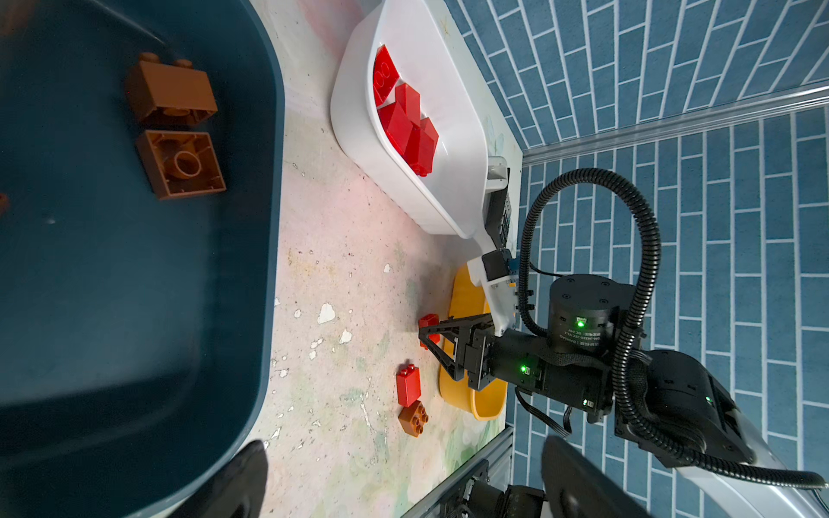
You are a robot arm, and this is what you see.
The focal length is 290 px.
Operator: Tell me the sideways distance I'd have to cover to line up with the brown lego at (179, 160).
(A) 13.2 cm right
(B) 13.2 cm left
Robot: B
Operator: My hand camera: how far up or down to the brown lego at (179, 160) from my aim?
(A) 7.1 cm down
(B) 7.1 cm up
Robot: B
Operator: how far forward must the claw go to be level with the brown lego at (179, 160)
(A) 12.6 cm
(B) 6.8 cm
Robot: A
